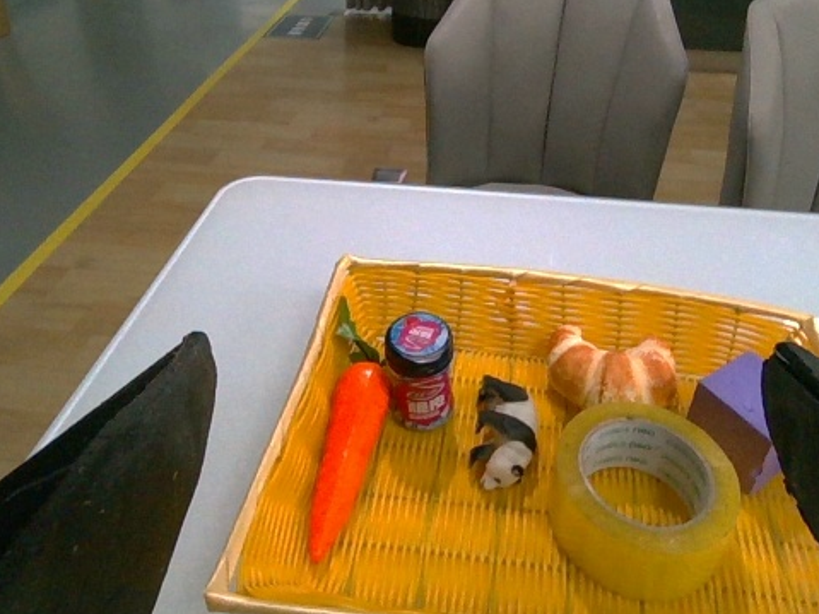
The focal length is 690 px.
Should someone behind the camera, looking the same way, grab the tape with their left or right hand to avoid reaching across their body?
Right.

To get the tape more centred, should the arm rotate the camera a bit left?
No.

